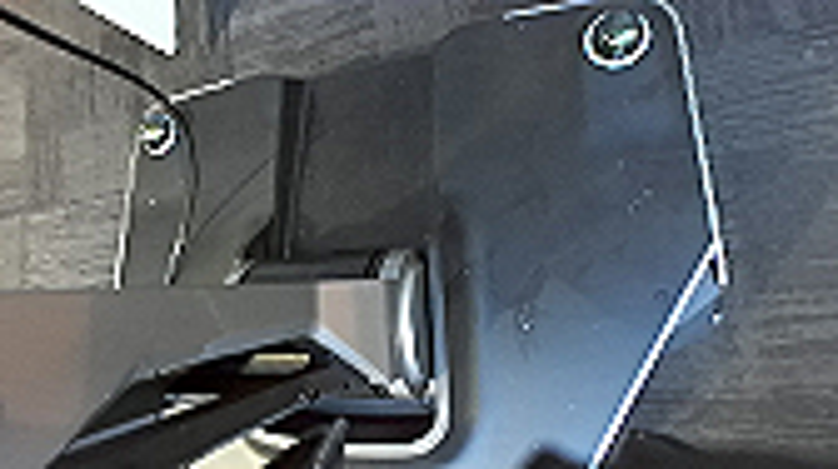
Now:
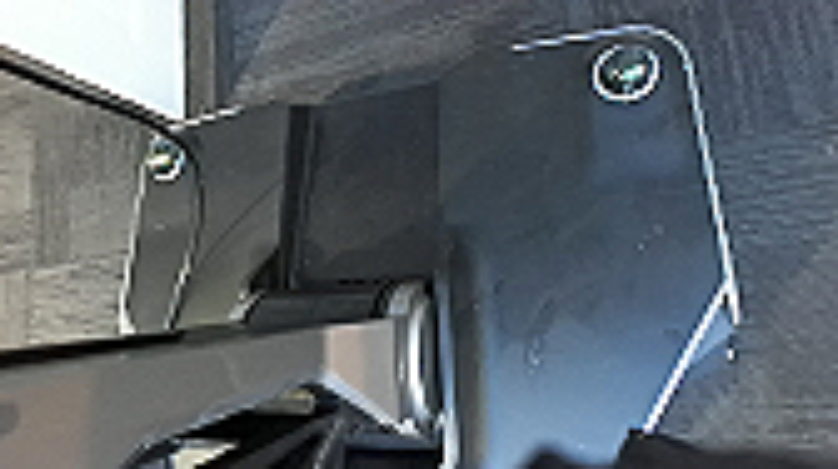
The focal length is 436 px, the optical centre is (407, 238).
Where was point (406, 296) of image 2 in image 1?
[396, 261]
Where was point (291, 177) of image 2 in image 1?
[285, 149]
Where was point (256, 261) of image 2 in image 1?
[251, 232]
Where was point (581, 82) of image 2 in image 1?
[572, 48]
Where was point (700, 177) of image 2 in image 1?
[690, 141]
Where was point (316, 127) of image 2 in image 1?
[310, 101]
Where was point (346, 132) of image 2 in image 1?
[340, 105]
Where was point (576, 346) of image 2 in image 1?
[566, 310]
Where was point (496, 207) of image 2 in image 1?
[488, 175]
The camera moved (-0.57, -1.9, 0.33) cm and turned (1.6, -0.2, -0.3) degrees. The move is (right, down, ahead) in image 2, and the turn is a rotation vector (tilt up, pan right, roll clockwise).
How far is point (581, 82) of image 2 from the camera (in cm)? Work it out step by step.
In image 1: (572, 48)
Lens distortion: small
Without the rotation = (572, 48) rotated by (-1.6, 0.2, 0.3) degrees = (573, 63)
Shift in y = 63 - 82 = -19 px
Pixels from centre = 63 - 238 = -175 px
Depth = (focal length * move down - pixels from centre * move ahead) / shift = (436 * (-1.9) - (-175) * 0.33) / (-19) = (-828.4 - (-57.75)) / (-19) = -770.65 / (-19) = 40.6 cm
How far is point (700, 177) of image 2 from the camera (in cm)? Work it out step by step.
In image 1: (690, 141)
Lens distortion: small
Without the rotation = (690, 141) rotated by (-1.6, 0.2, 0.3) degrees = (691, 155)
Shift in y = 155 - 177 = -22 px
Pixels from centre = 155 - 238 = -83 px
Depth = (focal length * move down - pixels from centre * move ahead) / shift = (436 * (-1.9) - (-83) * 0.33) / (-22) = (-828.4 - (-27.39)) / (-22) = -801.01 / (-22) = 36.4 cm
